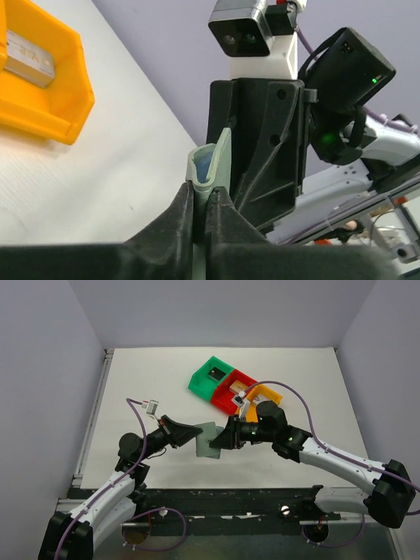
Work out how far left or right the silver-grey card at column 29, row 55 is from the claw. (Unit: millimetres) 264 mm left
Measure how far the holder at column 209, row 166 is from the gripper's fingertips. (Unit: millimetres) 14 mm
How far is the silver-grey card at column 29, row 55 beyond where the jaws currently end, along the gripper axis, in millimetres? 291 mm
